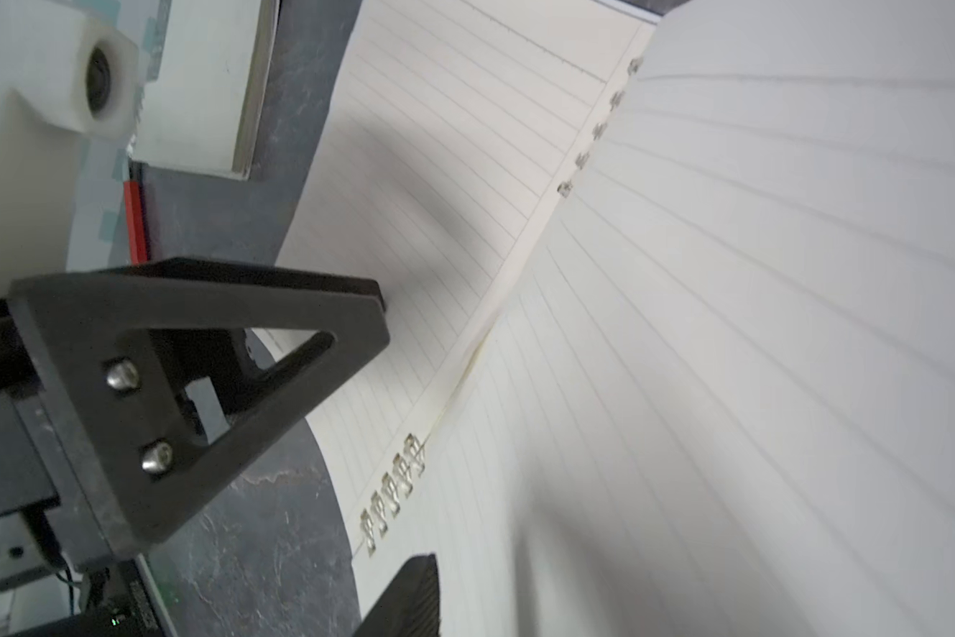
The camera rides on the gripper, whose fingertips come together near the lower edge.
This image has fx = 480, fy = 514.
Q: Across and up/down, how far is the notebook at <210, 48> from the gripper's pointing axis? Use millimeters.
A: left: 235 millimeters, up: 97 millimeters
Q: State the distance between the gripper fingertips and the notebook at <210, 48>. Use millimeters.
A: 406 millimeters
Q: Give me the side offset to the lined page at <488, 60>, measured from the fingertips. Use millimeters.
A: left: 23 millimeters
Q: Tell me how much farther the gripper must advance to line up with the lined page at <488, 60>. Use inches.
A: 6.1 inches
